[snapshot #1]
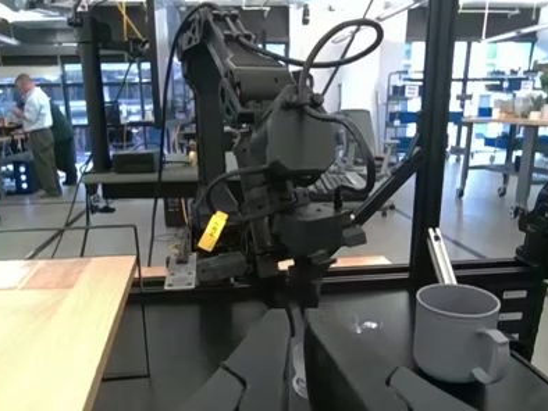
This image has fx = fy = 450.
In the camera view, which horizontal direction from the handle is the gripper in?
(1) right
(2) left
(2) left
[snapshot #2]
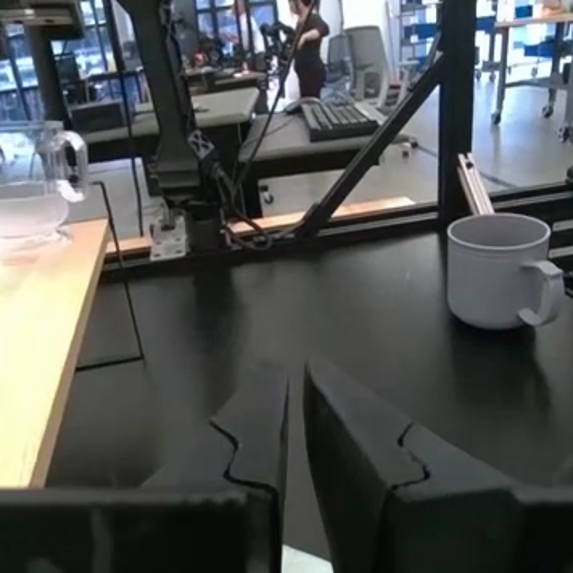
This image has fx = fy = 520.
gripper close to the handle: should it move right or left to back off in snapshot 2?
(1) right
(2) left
(2) left
